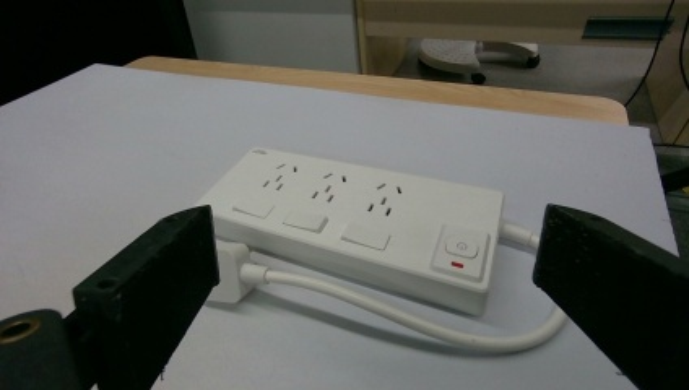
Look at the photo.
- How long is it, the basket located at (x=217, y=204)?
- No basket in view
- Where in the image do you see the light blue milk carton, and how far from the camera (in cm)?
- Not in view
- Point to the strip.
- (x=358, y=213)
